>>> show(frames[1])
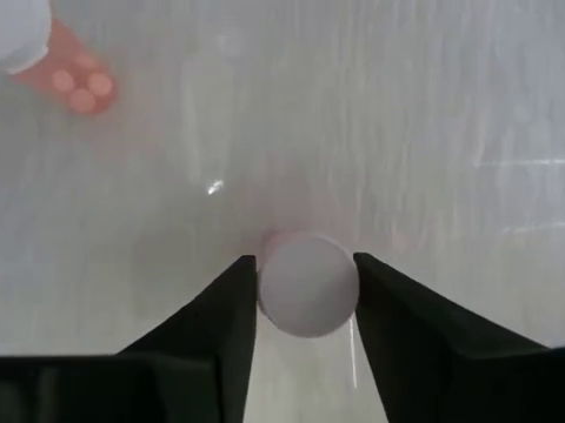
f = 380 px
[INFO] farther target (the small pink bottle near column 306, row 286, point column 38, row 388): The small pink bottle near column 306, row 286
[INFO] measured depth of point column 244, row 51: 15.5 cm
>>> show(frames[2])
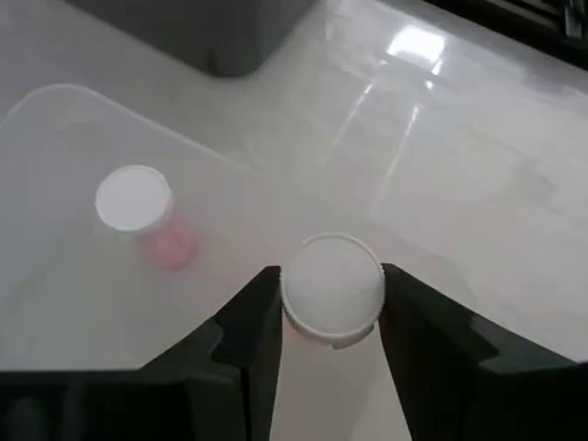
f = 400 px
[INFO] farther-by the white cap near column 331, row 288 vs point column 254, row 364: 3.1 cm
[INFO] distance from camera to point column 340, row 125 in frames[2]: 23.4 cm
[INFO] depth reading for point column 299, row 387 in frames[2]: 18.3 cm
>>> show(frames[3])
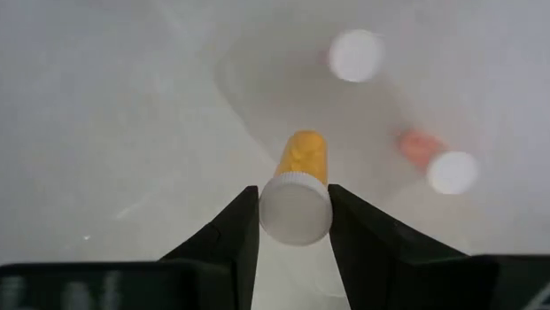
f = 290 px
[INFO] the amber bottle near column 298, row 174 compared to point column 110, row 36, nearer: The amber bottle near column 298, row 174
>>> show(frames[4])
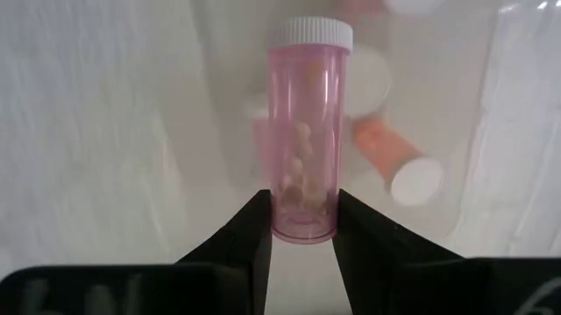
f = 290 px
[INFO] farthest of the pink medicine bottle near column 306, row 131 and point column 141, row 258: Point column 141, row 258
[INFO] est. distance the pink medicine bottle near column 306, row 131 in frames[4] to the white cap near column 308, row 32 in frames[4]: 2.8 cm
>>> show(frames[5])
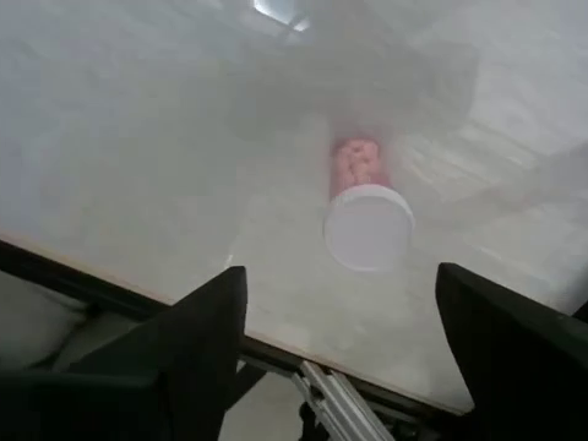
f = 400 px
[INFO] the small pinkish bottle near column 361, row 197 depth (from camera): 11.6 cm
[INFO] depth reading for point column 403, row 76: 15.4 cm
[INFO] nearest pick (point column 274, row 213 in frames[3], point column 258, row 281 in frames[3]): Point column 274, row 213 in frames[3]
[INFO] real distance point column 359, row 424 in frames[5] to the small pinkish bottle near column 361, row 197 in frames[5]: 15.2 cm
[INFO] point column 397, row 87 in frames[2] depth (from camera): 24.5 cm
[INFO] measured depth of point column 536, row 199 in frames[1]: 16.5 cm
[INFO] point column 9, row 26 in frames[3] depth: 22.7 cm
